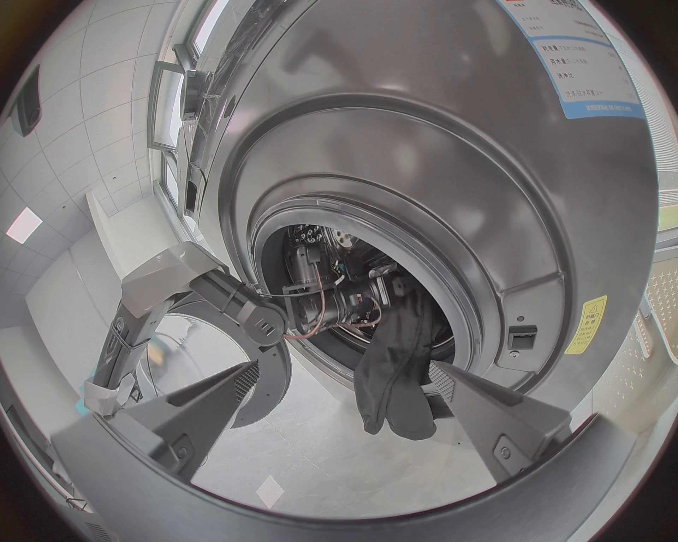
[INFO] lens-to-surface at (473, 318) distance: 12 cm
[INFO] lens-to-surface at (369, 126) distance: 8 cm
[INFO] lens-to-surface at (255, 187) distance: 17 cm
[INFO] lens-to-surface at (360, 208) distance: 12 cm
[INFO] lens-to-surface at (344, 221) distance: 13 cm
